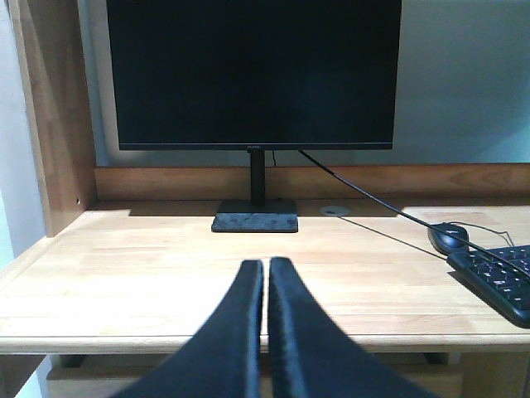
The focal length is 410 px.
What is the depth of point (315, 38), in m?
0.775
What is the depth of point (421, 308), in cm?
55.9
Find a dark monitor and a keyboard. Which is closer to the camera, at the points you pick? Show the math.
Dark monitor: pixel (252, 70), depth ≈ 78.8 cm
Keyboard: pixel (497, 283), depth ≈ 56.7 cm
Depths: 56.7 < 78.8
Answer: keyboard
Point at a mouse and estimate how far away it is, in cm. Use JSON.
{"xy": [447, 237], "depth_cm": 71.9}
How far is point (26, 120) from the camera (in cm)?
73.8
